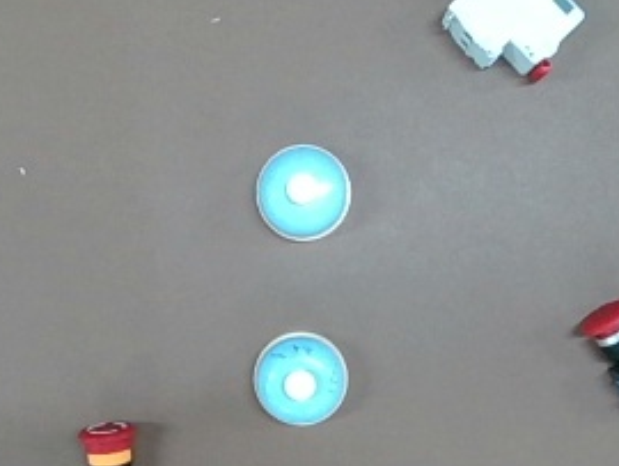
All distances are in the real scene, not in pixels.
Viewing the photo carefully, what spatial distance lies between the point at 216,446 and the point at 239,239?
0.14m

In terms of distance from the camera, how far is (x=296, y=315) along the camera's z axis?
2.006 feet

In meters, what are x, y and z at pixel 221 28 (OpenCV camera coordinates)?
(-0.060, -0.136, 0.621)

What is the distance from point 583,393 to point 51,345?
0.37 m

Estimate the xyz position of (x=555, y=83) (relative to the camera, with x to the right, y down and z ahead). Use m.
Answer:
(0.166, -0.099, 0.615)

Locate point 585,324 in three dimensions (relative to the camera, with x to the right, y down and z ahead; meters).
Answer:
(0.186, 0.062, 0.596)

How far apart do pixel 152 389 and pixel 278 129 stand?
0.20m

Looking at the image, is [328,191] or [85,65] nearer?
[328,191]

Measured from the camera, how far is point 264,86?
0.62 m

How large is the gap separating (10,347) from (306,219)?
227 millimetres

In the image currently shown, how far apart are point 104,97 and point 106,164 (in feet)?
0.15

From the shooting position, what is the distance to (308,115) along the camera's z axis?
2.025 feet

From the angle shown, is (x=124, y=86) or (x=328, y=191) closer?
(x=328, y=191)

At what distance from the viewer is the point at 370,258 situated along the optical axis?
61.3 cm

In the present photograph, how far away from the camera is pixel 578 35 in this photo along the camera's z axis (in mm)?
616

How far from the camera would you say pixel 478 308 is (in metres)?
0.61

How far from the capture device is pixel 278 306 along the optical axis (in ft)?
2.01

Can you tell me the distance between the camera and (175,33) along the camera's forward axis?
621 millimetres

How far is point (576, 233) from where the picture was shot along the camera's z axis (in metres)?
0.61

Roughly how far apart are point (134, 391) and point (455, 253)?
0.24m
